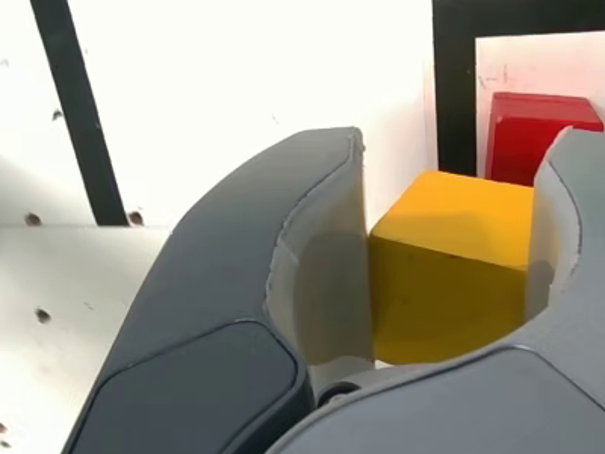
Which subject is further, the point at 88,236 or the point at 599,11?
the point at 88,236

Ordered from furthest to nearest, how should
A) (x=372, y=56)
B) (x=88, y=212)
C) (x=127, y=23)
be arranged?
1. (x=88, y=212)
2. (x=127, y=23)
3. (x=372, y=56)

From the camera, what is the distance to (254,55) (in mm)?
273

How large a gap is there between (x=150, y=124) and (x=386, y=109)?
0.12 meters

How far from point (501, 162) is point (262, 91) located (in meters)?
0.12

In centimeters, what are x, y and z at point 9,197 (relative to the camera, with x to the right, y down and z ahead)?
(-16.3, -1.7, 34.7)

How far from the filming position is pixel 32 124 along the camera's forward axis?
0.32 metres

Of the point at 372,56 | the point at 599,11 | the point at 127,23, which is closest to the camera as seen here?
the point at 599,11

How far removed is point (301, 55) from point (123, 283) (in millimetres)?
175

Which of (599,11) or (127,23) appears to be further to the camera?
(127,23)

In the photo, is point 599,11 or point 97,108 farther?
point 97,108

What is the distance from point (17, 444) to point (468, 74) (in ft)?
1.32

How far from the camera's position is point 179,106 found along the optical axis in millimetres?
294

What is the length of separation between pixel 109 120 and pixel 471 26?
0.605 feet

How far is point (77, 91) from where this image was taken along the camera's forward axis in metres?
0.30

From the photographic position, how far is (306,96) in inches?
10.83

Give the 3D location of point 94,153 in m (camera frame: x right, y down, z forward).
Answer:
(-0.108, -0.039, 0.319)

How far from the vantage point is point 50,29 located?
29.3 cm

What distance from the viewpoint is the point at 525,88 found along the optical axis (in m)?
0.25

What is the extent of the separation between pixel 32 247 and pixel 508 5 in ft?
0.96

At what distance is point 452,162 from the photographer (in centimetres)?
27.2

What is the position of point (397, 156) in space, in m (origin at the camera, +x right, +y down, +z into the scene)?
(0.045, -0.033, 0.277)

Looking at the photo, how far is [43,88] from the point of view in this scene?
30.9cm
